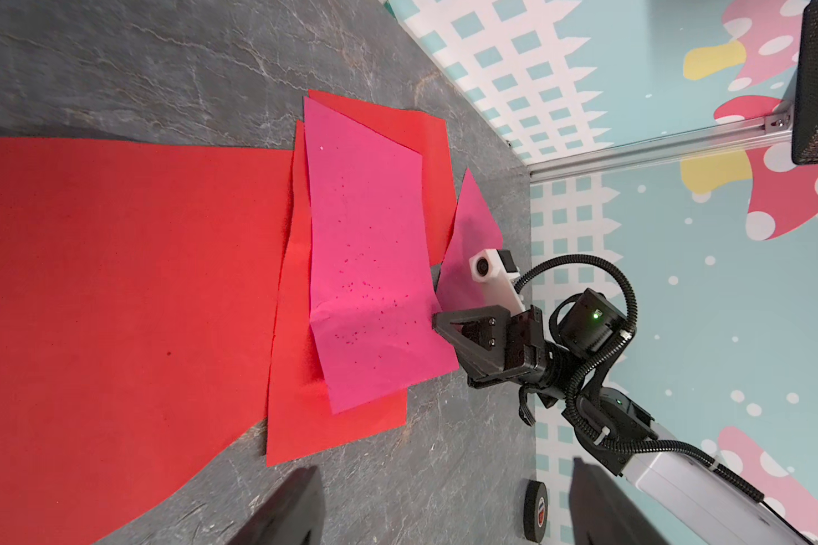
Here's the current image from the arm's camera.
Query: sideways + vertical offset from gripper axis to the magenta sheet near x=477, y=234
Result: Right: 5.1cm, down: 8.7cm.
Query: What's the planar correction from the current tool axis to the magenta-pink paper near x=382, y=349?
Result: Left: 5.0cm, down: 10.4cm.
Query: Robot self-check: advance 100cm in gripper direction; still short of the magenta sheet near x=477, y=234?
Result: No.
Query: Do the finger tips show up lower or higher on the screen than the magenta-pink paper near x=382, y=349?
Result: Lower.
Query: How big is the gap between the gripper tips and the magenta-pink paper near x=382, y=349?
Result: About 22.8cm.
